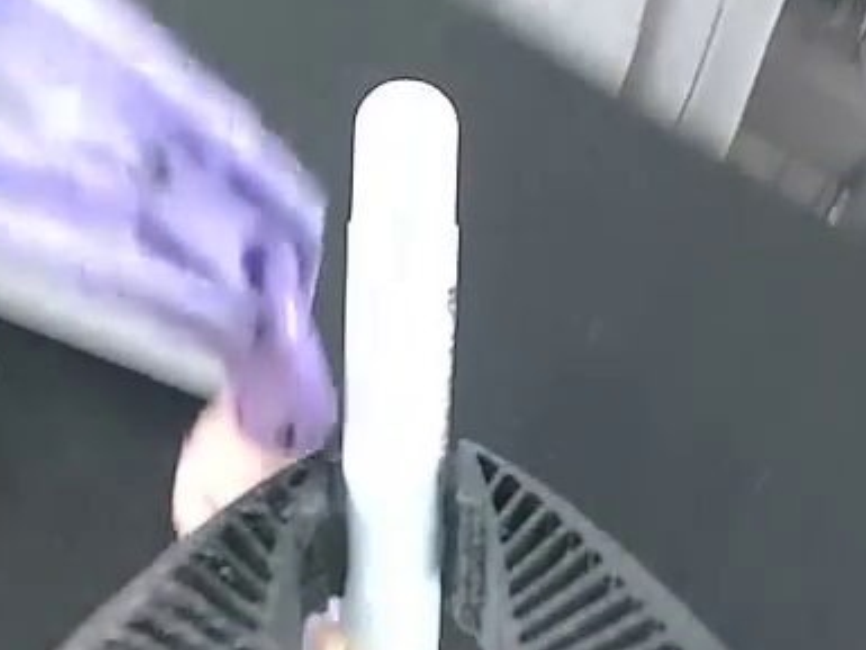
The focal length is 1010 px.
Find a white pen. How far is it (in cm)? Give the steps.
Position in the image: (403, 138)
Opposite edges: (346, 484), (439, 487)
Size in pixels = √((439 - 346)² + (487 - 484)²) = 93 px
Physical size ≈ 1.2 cm
Depth = focal length · physical size / size in pixels = 1010 · 1.2 / 93 = 13.0 cm
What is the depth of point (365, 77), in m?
0.34
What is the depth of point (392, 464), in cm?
13.2
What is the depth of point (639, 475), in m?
0.31
